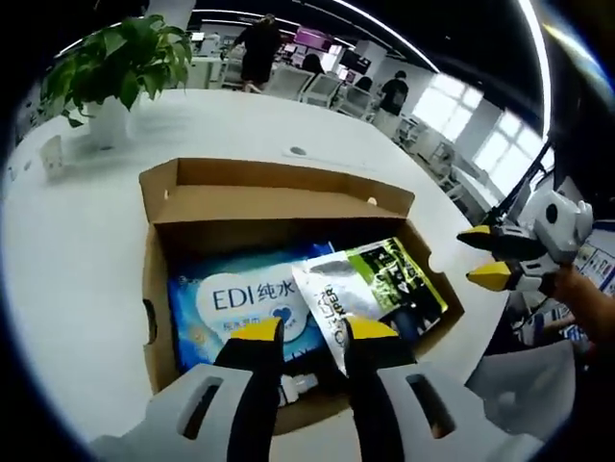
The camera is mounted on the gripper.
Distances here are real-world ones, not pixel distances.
> how far between the spot at pixel (303, 60) and the spot at pixel (336, 271)
Roughly is fine. Tell me briefly.
~3446mm
> Camera-to-spot at pixel (389, 334) range? Roughly is fine. Tell me briefly.
About 83mm from the camera.
> Could you figure out which of the spot at pixel (471, 158) and the spot at pixel (414, 71) is farther away? Answer in a sentence.
I think the spot at pixel (414, 71).
> What is the direct line distance between the spot at pixel (471, 158) and the spot at pixel (414, 71)? Roughly is fine. Tell me briefly.
Approximately 3146mm.
> Length of the straight line joining the spot at pixel (346, 143) and the spot at pixel (389, 334)? Roughly is fine. Tell me briefly.
Roughly 658mm.
> What's the depth to the spot at pixel (303, 60)? Roughly is fine. Tell me briefly.
2356mm, roughly.
> Let me know the depth of the spot at pixel (336, 271). Roughly is fine. Tell me briefly.
Looks like 183mm.
